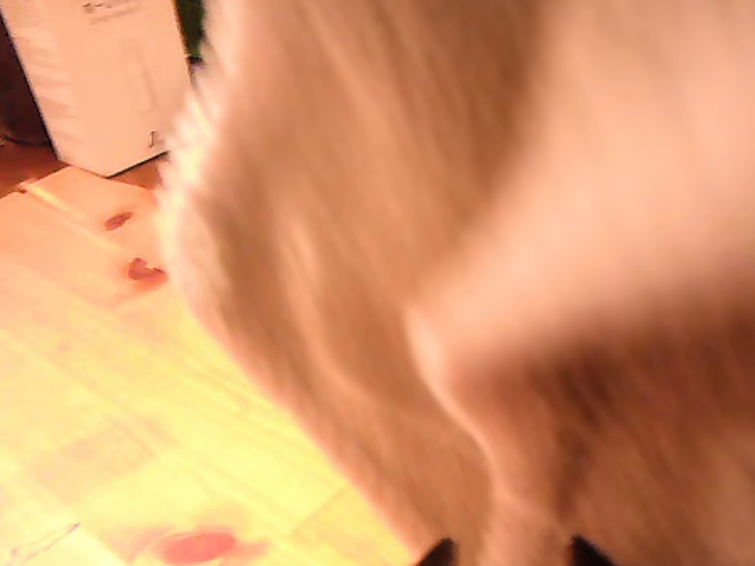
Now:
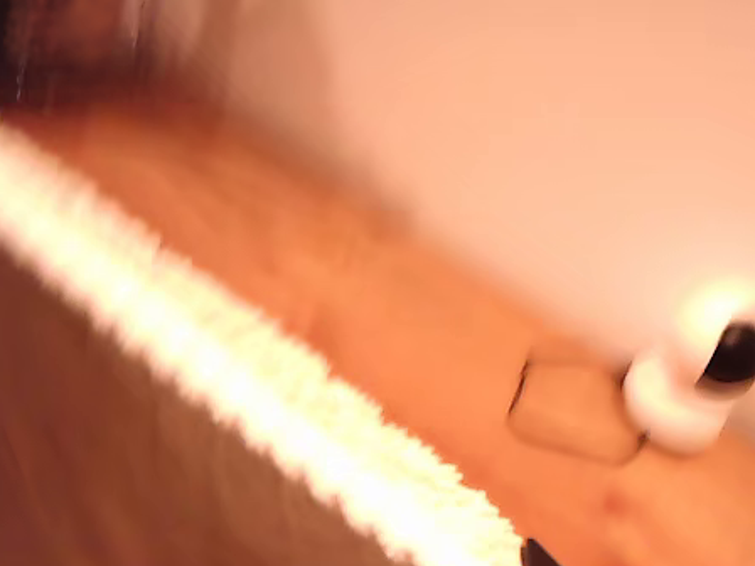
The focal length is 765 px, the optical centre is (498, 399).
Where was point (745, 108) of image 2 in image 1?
out of view
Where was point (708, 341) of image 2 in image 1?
out of view
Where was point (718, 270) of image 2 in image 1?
out of view
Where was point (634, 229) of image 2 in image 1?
out of view
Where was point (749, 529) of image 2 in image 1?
out of view
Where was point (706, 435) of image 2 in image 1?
out of view
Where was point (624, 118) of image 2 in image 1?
out of view
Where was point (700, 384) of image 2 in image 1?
out of view
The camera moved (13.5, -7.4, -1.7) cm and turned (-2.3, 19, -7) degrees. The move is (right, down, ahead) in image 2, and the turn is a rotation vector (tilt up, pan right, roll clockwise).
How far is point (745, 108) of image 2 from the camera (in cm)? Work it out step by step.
Match in image 1: out of view, so can't triangulate
Depth by eye ≈ 57.6 cm
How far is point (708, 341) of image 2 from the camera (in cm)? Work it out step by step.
Match in image 1: out of view, so can't triangulate
Depth by eye ≈ 59.8 cm
